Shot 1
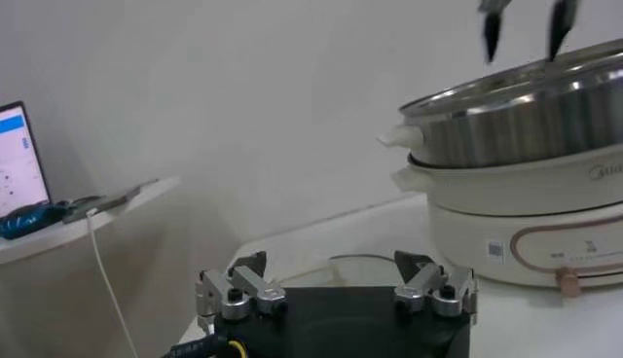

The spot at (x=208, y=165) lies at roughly 778 mm from the camera.
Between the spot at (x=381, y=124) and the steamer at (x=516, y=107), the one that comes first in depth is the steamer at (x=516, y=107).
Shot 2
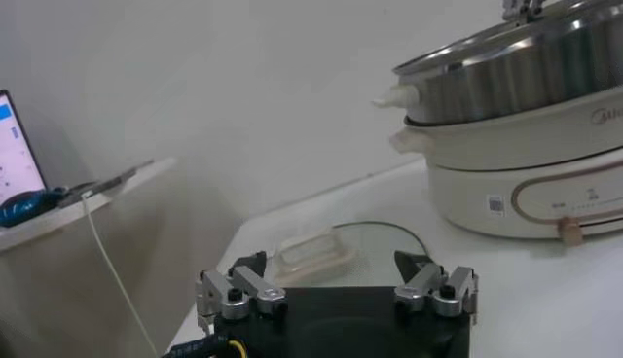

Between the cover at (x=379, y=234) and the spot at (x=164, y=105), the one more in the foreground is the cover at (x=379, y=234).
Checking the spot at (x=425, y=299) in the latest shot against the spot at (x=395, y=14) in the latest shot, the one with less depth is the spot at (x=425, y=299) in the latest shot.
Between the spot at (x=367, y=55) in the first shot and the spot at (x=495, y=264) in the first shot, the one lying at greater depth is the spot at (x=367, y=55) in the first shot.
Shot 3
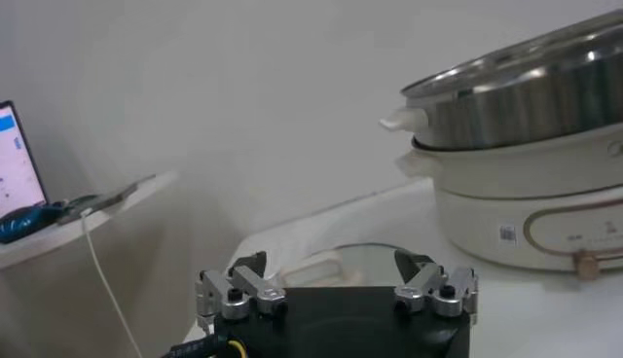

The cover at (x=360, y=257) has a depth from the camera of 495 mm.
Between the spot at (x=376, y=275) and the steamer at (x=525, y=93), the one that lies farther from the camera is the spot at (x=376, y=275).
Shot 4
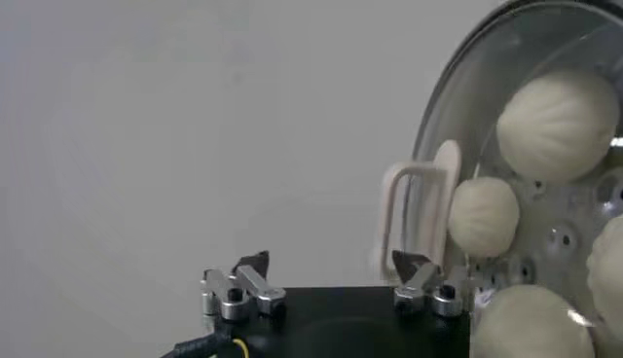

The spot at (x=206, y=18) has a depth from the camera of 508 mm.
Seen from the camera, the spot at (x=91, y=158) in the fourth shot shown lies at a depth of 539 mm.
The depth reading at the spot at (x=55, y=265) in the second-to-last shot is 871 mm.
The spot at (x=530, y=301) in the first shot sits 330 mm from the camera.
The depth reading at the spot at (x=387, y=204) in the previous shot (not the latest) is 661 mm.
